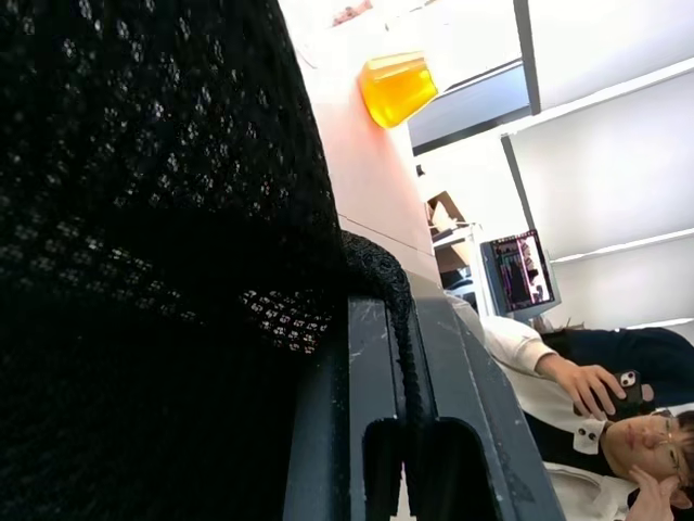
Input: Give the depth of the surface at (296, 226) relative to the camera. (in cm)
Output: 8.3 centimetres.
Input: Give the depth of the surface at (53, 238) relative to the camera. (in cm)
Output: 7.6 centimetres.
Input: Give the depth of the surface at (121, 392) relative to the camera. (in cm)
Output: 8.6 centimetres.
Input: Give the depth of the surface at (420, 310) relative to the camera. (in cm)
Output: 6.9 centimetres.
